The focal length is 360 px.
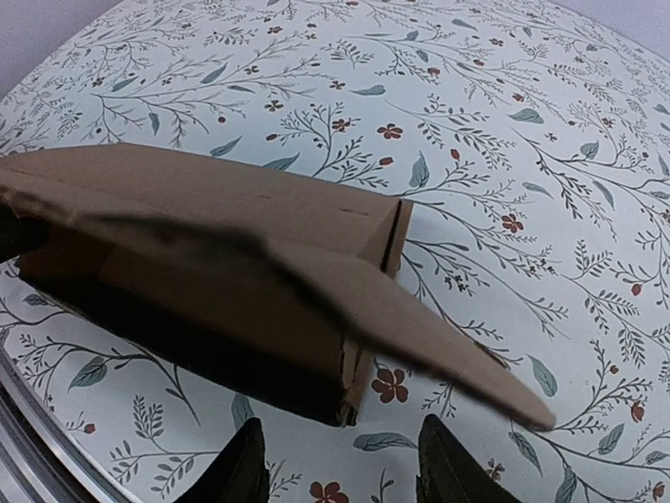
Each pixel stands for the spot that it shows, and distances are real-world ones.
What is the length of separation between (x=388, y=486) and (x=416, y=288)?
102mm

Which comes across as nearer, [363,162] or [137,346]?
[137,346]

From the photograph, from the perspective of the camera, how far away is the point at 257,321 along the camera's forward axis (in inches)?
7.15

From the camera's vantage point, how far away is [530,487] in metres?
0.132

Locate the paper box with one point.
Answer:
[200,263]

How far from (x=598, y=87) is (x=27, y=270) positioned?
0.496 m

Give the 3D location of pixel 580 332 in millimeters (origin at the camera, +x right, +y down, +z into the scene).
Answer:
(140, 48, 168)

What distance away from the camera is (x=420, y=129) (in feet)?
0.796

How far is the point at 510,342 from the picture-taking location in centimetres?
17.0

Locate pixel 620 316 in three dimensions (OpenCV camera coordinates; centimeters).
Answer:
(17.6, 4.2, 17.0)

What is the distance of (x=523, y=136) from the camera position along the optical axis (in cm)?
23.9

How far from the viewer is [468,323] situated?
0.577ft

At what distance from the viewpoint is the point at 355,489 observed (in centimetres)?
14.0

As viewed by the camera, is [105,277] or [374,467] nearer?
[374,467]

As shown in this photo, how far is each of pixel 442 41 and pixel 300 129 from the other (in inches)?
7.41

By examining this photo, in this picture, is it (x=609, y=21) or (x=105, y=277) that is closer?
(x=105, y=277)

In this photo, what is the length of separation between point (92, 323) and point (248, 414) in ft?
0.376

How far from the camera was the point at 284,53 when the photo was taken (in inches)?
11.73
